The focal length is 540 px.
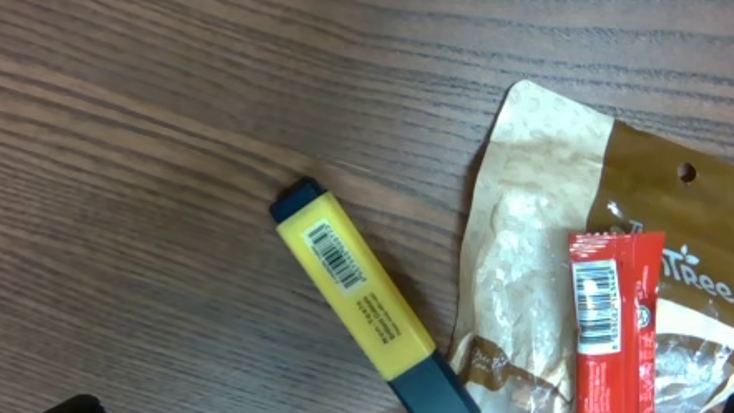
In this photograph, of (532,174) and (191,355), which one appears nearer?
(532,174)

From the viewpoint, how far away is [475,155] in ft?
0.70

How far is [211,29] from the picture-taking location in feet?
0.69

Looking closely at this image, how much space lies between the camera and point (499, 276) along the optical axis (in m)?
0.20

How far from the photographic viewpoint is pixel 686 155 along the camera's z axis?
0.21 metres

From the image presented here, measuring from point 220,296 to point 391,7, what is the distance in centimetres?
13.4

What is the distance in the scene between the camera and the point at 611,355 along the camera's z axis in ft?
0.59

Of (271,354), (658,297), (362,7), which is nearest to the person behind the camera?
(658,297)

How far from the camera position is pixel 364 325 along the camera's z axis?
0.21 metres

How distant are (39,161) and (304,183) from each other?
107 mm

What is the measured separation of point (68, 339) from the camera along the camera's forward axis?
233mm

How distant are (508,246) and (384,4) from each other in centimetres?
10.3

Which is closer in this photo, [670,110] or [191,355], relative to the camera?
[670,110]

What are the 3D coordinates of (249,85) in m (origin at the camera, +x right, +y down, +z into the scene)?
(-0.045, -0.047, 0.214)

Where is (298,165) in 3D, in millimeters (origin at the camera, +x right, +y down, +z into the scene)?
(-27, -16, 218)

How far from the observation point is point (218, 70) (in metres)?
0.21

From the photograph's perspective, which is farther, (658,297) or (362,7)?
(362,7)

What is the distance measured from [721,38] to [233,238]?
0.685 ft

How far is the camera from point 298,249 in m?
0.21

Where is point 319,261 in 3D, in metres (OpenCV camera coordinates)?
(-0.018, 0.021, 0.206)

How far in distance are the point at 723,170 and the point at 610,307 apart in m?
0.08

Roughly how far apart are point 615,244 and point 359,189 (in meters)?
0.10

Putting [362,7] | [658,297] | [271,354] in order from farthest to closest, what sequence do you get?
1. [271,354]
2. [362,7]
3. [658,297]
